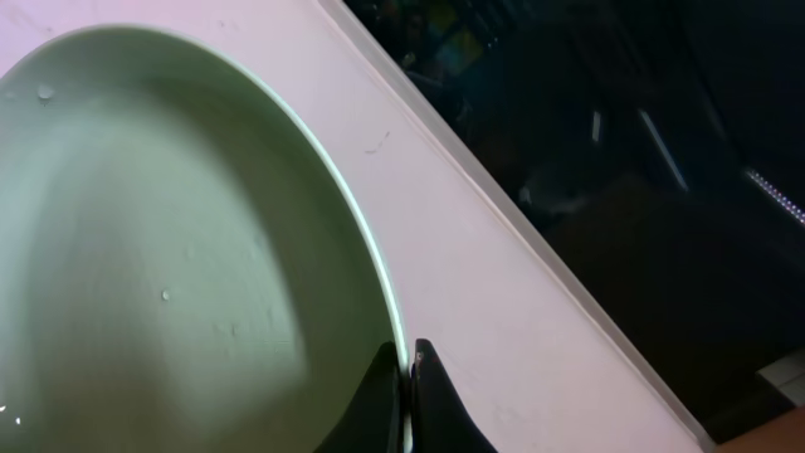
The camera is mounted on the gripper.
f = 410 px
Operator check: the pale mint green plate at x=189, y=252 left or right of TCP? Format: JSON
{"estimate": "left"}
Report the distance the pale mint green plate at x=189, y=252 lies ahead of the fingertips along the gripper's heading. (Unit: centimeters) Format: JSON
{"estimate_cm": 4.8}
